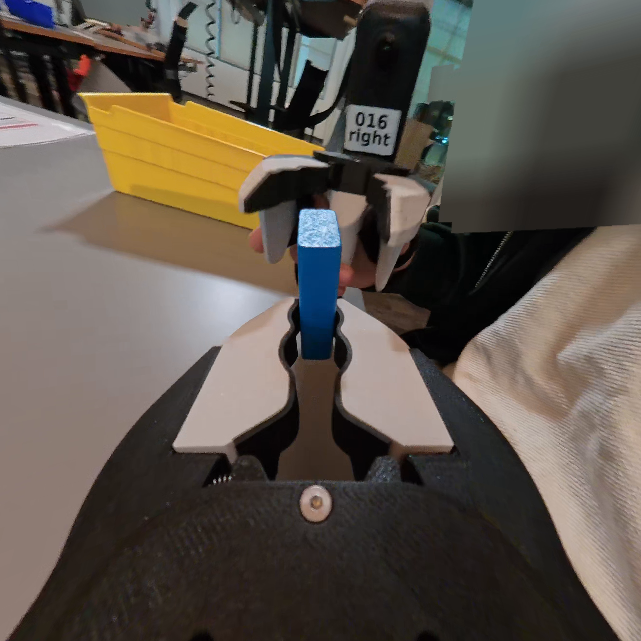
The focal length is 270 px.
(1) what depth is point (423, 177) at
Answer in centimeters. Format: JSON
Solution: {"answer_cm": 397.4}
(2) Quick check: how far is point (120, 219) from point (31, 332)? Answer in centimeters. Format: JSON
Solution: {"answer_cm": 18.7}
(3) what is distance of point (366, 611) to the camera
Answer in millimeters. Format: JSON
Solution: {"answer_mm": 38}
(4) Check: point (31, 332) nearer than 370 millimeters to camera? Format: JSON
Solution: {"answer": true}
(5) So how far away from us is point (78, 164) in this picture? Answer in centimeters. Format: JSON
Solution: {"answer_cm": 39.4}
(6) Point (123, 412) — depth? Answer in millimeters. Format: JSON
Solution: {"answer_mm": 165}
